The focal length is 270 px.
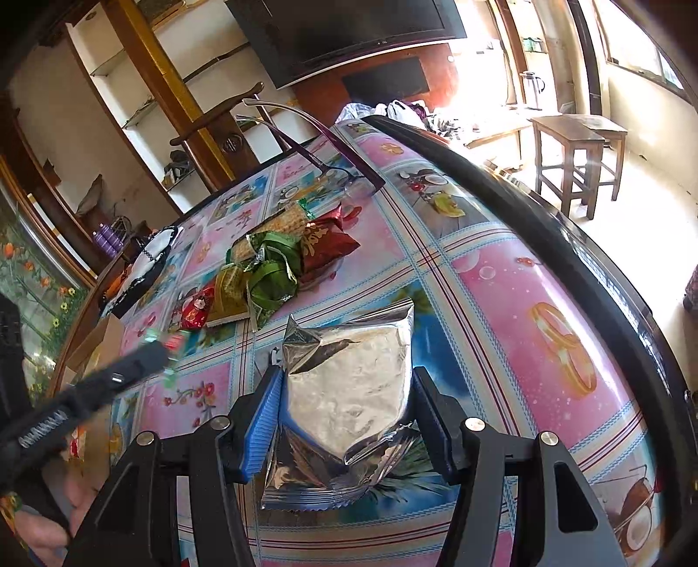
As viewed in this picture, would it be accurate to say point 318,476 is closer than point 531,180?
Yes

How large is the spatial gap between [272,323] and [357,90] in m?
1.587

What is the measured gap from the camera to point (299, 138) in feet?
4.458

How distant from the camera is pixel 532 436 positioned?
8.1cm

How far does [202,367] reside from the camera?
201mm

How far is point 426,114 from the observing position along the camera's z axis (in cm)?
125.9

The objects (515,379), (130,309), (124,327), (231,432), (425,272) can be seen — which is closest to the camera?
(231,432)

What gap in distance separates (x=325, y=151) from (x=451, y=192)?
0.934 feet

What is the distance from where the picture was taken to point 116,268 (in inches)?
44.29

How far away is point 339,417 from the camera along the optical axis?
9.5 cm

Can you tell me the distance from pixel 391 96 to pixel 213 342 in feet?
5.518

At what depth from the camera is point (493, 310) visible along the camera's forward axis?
0.412 ft

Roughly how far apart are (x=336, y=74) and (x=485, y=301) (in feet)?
5.271

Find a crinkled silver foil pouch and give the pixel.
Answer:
[349,384]

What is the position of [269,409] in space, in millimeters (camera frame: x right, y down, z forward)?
(-28, 40, 92)

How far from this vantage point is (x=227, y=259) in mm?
272

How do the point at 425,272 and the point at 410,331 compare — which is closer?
the point at 410,331

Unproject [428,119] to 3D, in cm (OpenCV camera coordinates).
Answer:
(46.9, -101.8, 119.8)
